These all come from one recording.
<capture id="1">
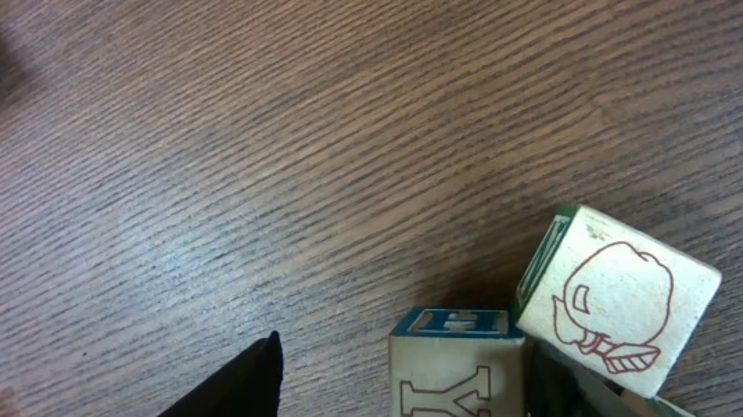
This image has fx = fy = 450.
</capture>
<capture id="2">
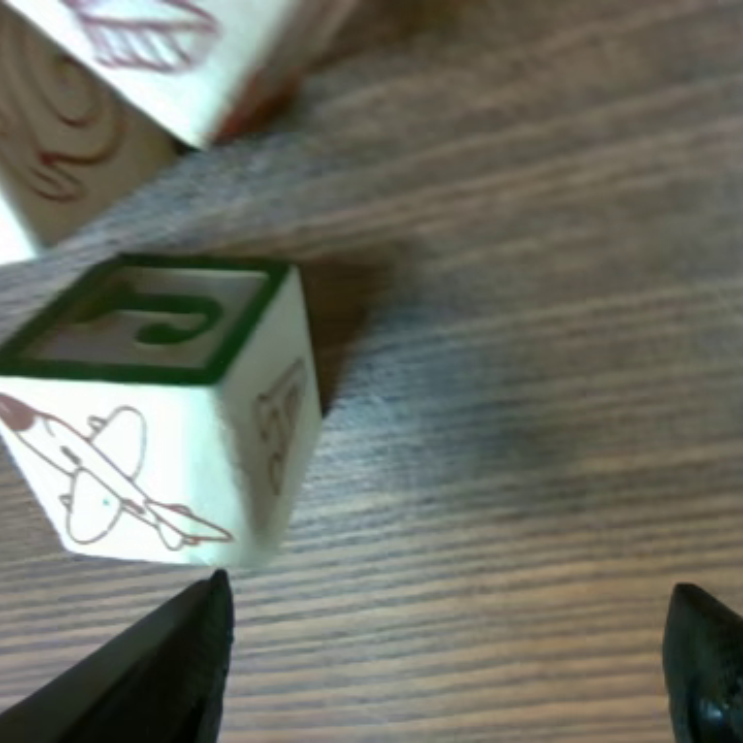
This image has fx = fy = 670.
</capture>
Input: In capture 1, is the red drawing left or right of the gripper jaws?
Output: right
